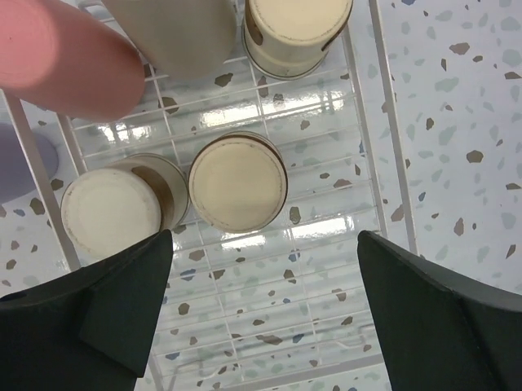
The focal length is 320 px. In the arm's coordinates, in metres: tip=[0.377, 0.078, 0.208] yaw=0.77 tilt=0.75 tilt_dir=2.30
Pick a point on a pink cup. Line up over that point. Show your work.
Pink cup: at (66, 64)
Where the gripper would land: (261, 214)
Offset right in the image ≈ -0.112 m
Offset up in the image ≈ 0.090 m
Image right, in the arm's axes = (cos(yaw), sin(yaw)) = (cos(0.77), sin(0.77)) = (0.718, 0.696)
Image up, in the arm's axes = (-sin(yaw), cos(yaw)) = (-0.696, 0.718)
Move = offset right × image right + offset up × image up = -0.112 × (0.718, 0.696) + 0.090 × (-0.696, 0.718) = (-0.143, -0.013) m
Target = tip + move = (0.377, 0.078) + (-0.143, -0.013) = (0.234, 0.065) m
Length of the move = √((-0.143)² + (-0.013)²) = 0.144 m
Lined up before moving (within 0.02 m)? 0.144 ≥ 0.02, so no
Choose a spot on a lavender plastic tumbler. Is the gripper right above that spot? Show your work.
Lavender plastic tumbler: at (17, 182)
Where the gripper would land: (261, 214)
Offset right in the image ≈ -0.203 m
Offset up in the image ≈ 0.017 m
Image right, in the arm's axes = (cos(yaw), sin(yaw)) = (cos(0.77), sin(0.77)) = (0.718, 0.696)
Image up, in the arm's axes = (-sin(yaw), cos(yaw)) = (-0.696, 0.718)
Move = offset right × image right + offset up × image up = -0.203 × (0.718, 0.696) + 0.017 × (-0.696, 0.718) = (-0.158, -0.129) m
Target = tip + move = (0.377, 0.078) + (-0.158, -0.129) = (0.219, -0.051) m
Length of the move = √((-0.158)² + (-0.129)²) = 0.204 m
Lined up (within 0.02 m)? 0.204 ≥ 0.02, so no
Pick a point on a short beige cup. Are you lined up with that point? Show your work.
Short beige cup: at (122, 203)
Where the gripper would land: (261, 214)
Offset right in the image ≈ -0.091 m
Offset up in the image ≈ 0.009 m
Image right, in the arm's axes = (cos(yaw), sin(yaw)) = (cos(0.77), sin(0.77)) = (0.718, 0.696)
Image up, in the arm's axes = (-sin(yaw), cos(yaw)) = (-0.696, 0.718)
Move = offset right × image right + offset up × image up = -0.091 × (0.718, 0.696) + 0.009 × (-0.696, 0.718) = (-0.072, -0.057) m
Target = tip + move = (0.377, 0.078) + (-0.072, -0.057) = (0.305, 0.021) m
Length of the move = √((-0.072)² + (-0.057)²) = 0.092 m
Lined up (within 0.02 m)? 0.092 ≥ 0.02, so no
